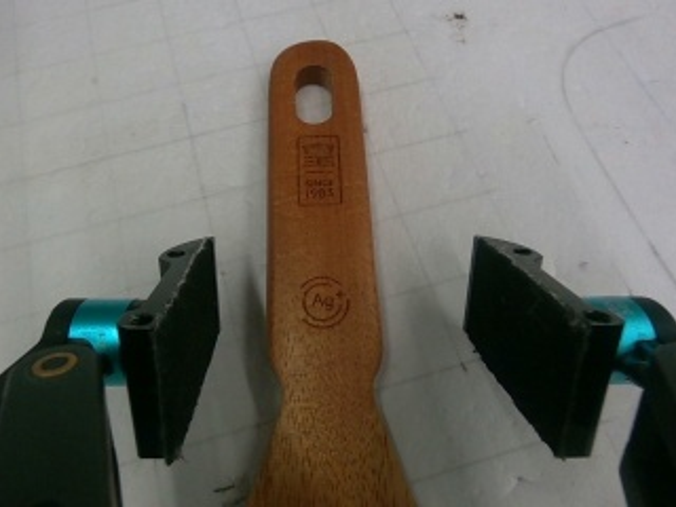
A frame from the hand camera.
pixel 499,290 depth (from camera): 84 mm
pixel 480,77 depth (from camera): 138 mm
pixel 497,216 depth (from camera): 121 mm
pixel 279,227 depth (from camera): 106 mm
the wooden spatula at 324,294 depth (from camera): 100 mm
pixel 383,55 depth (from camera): 139 mm
